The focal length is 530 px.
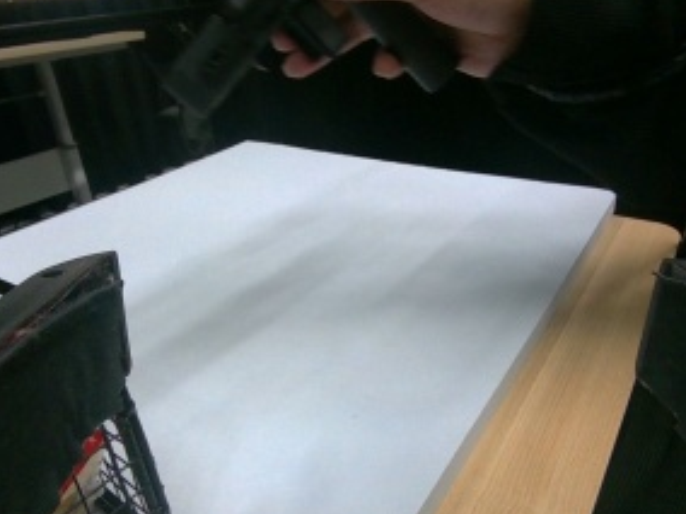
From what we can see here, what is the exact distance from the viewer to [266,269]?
1.434 feet

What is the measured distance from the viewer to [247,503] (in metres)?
0.239

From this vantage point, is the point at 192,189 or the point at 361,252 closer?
the point at 361,252

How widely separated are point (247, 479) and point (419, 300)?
182 millimetres

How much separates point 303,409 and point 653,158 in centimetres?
23.7

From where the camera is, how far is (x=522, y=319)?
0.352m

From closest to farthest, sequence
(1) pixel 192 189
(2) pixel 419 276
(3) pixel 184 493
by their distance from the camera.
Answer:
(3) pixel 184 493
(2) pixel 419 276
(1) pixel 192 189

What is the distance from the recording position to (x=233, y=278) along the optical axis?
0.424 metres

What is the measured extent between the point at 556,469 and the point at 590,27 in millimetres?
214

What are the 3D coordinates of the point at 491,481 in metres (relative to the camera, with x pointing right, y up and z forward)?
(0.073, -0.110, 0.258)

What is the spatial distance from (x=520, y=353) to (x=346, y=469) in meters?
0.137

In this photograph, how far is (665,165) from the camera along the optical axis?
0.291m

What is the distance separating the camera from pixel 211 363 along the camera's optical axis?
33.0 centimetres

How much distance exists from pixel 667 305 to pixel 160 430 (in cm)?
26.4

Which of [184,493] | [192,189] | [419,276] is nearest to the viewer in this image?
[184,493]

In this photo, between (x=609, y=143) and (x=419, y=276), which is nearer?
(x=609, y=143)

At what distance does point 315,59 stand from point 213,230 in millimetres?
251

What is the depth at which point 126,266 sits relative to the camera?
45.5cm

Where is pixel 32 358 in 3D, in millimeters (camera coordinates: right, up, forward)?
(-39, -13, 65)

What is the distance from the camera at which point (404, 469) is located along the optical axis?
0.822ft

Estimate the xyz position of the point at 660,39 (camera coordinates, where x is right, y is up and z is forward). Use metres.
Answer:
(0.151, 0.103, 0.250)

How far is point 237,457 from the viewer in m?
0.263

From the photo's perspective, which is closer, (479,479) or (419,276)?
(479,479)
